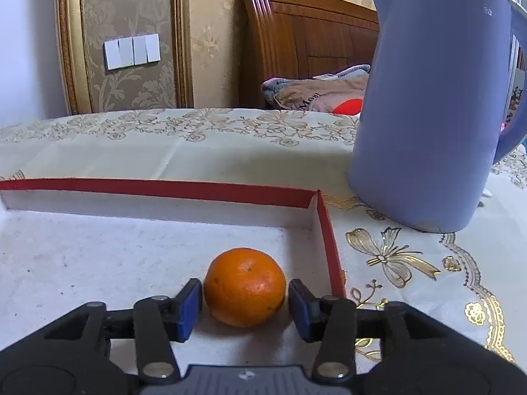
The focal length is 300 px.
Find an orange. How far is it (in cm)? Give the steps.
Pixel: (244, 287)
Endpoints: (245, 247), (245, 327)
Size in pixels = 327 − 247 = 80 px
Physical size ≈ 4.1 cm
Depth = focal length × physical size ÷ size in pixels = 300 × 4.1 ÷ 80 = 15.4 cm
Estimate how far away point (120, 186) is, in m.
0.224
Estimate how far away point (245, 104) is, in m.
1.112
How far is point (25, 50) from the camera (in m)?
0.609
